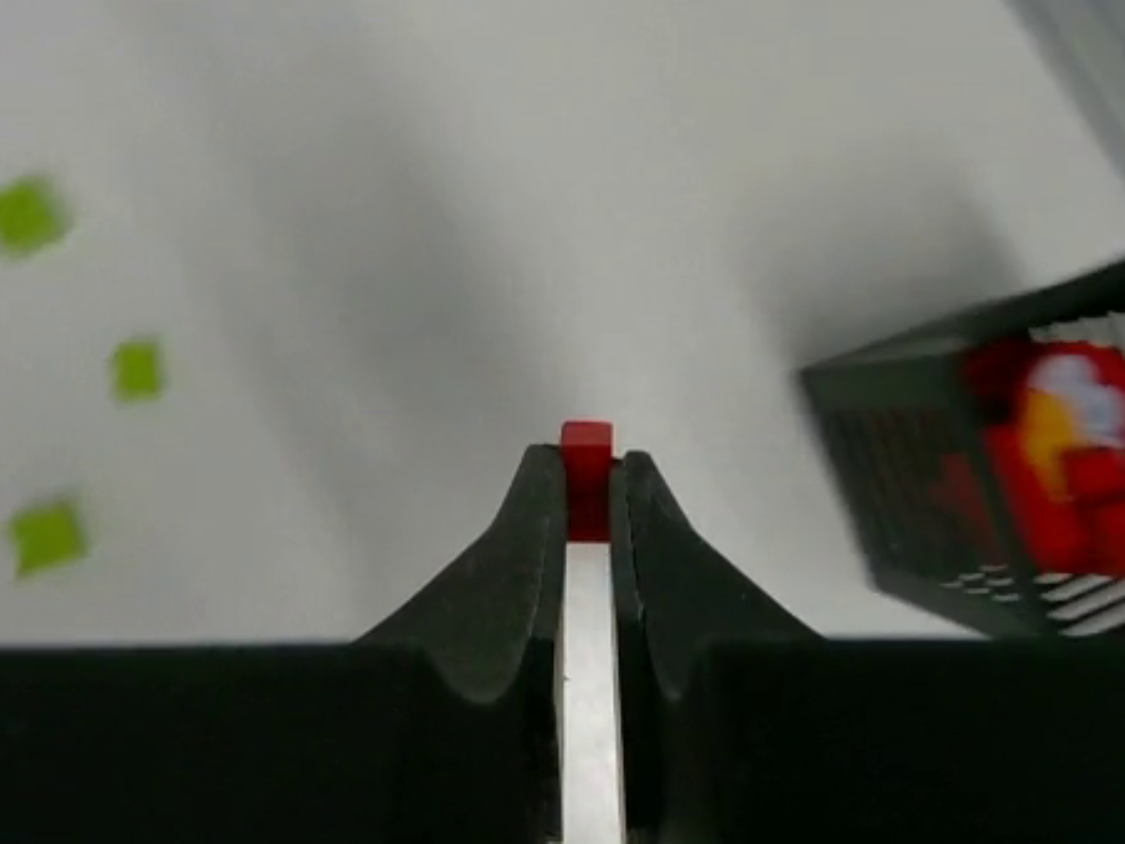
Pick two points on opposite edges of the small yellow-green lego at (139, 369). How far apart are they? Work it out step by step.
True size: about 1.8 cm
Endpoints: (139, 338), (139, 400)
Size in pixels = 400 - 338 = 62 px
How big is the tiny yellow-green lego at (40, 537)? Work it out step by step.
True size: about 1.9 cm
Endpoints: (14, 545), (80, 525)
Size in pixels = sqrt((80 - 14)^2 + (545 - 525)^2) = 69 px
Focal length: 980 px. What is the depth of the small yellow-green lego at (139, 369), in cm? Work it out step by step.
Depth = focal length * true size / size in pixels = 980 * 1.8 / 62 = 28.5 cm
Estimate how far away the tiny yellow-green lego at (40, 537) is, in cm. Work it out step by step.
Depth = focal length * true size / size in pixels = 980 * 1.9 / 69 = 27.0 cm
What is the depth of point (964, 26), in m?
0.334
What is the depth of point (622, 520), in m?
0.116
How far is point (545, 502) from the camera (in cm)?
11.8
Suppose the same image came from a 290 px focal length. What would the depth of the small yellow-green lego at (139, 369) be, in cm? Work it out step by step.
Depth = focal length * true size / size in pixels = 290 * 1.8 / 62 = 8.4 cm
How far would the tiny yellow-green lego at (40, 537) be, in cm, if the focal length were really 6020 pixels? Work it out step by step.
Depth = focal length * true size / size in pixels = 6020 * 1.9 / 69 = 165.8 cm
